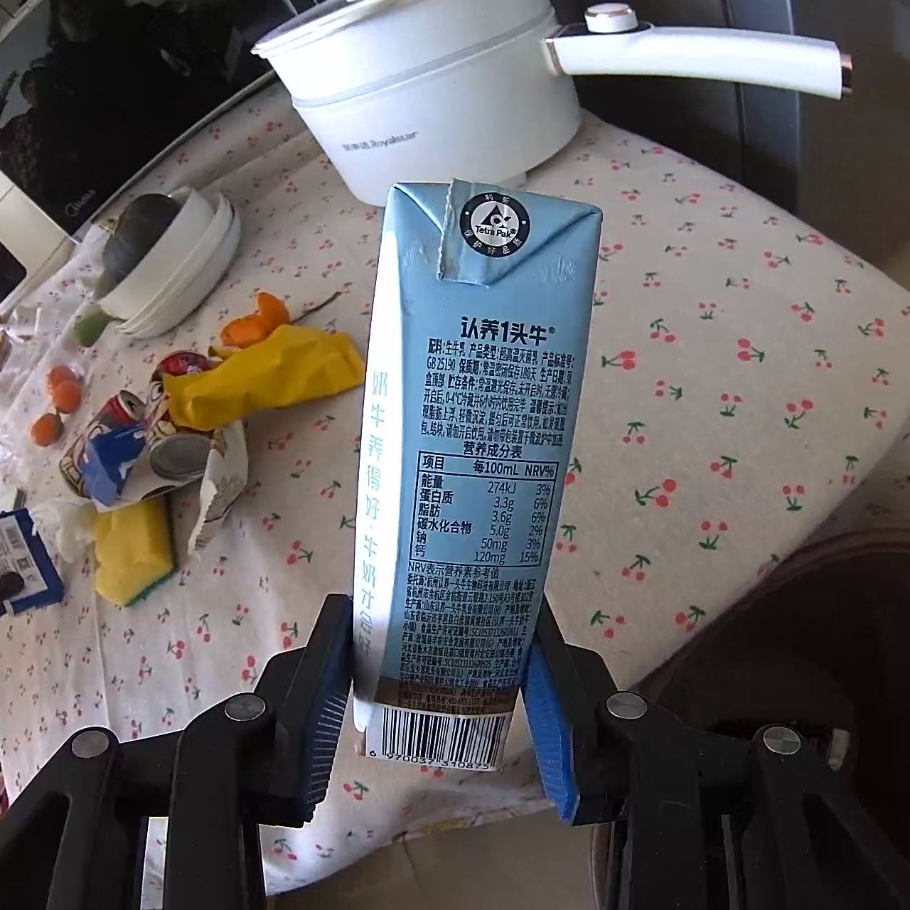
I'd like to know the width of the pale blue milk carton at x=476, y=441. No need to be exact. Say it as you would aloud.
Answer: four centimetres
How far does the camera sit from the white electric pot at x=434, y=106? No need to be exact. Say it as you would aloud.
Answer: twenty-seven centimetres
Camera-to-pale blue milk carton at x=476, y=441 range? No need to be exact. Say it as you would aloud.
Answer: nine centimetres
